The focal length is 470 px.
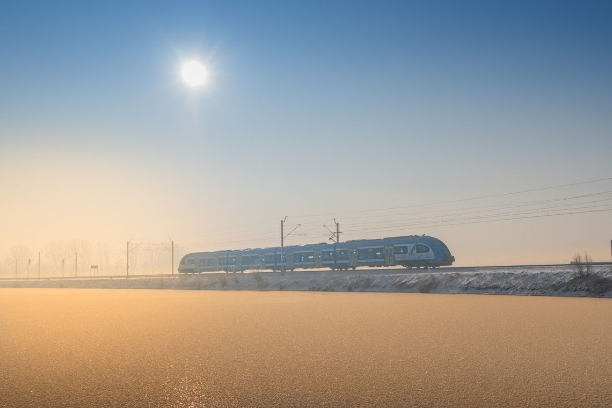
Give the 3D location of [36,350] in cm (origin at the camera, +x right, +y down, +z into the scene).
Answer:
(-451, 244, 779)

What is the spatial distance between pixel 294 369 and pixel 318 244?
4585 cm

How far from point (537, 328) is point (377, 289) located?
65.7 ft

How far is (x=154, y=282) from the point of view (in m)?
45.6

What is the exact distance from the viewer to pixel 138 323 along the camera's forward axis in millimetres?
11711

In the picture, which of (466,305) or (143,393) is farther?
(466,305)

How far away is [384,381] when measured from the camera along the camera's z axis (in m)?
5.26

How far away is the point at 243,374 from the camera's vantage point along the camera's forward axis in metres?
5.67

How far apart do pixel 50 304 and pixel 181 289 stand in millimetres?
21826

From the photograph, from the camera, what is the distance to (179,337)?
9070 millimetres

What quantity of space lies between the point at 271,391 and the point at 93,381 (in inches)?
88.0

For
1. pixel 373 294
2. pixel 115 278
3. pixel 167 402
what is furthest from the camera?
pixel 115 278

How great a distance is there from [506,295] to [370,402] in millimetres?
19623

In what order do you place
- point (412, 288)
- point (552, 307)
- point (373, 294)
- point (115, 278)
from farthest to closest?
1. point (115, 278)
2. point (412, 288)
3. point (373, 294)
4. point (552, 307)

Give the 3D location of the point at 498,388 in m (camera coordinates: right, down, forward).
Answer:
(2.02, 1.94, 4.90)

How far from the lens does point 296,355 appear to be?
6.89m

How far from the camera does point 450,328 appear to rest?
31.6ft

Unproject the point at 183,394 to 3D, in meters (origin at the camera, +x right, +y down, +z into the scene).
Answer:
(-1.28, 1.98, 4.85)

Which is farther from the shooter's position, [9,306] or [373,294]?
[373,294]

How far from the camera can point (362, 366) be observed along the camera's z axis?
6.06 metres

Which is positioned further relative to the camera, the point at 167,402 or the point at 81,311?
the point at 81,311

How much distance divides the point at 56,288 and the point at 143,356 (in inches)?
1958

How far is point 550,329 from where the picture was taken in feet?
30.8
